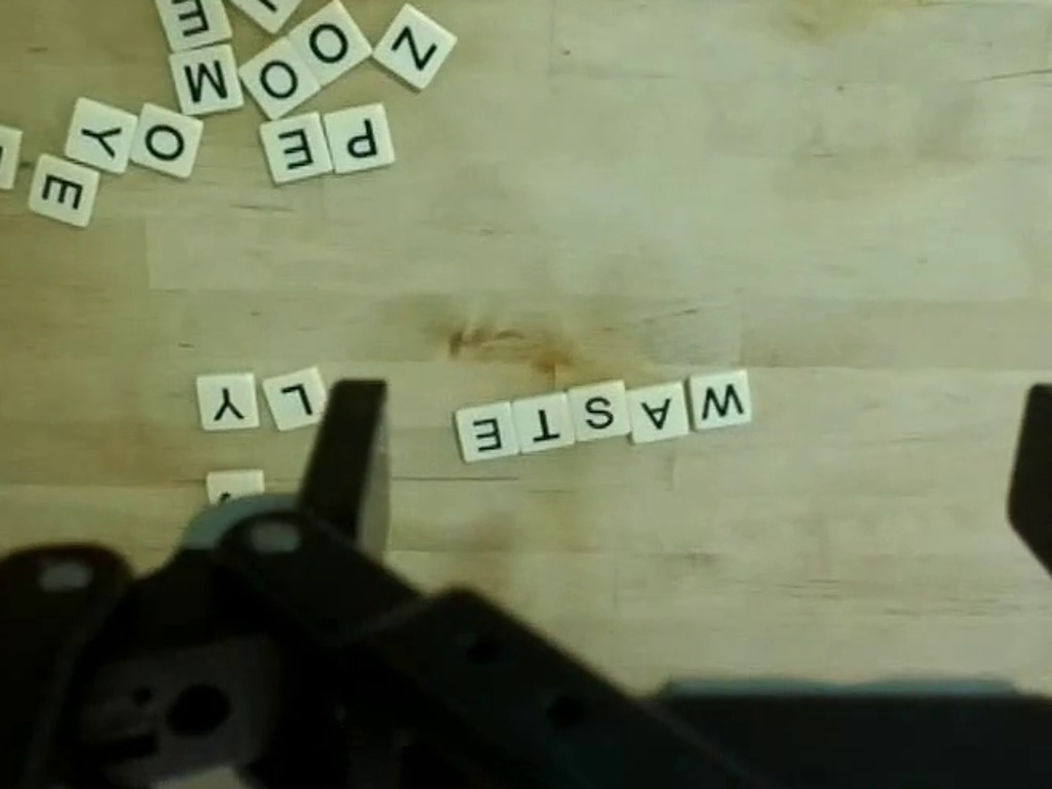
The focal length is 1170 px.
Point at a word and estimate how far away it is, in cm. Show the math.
Location: (592, 413)
Edge pixels: (456, 431), (749, 399)
Size in pixels = sqrt((749 - 456)**2 + (431 - 399)**2) = 295 px
True size ~ 9.7 cm
Distance from the camera = focal length * true size / size in pixels = 1170 * 9.7 / 295 = 38.5 cm
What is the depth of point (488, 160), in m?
0.361
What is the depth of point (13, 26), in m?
0.346
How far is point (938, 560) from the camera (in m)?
0.407
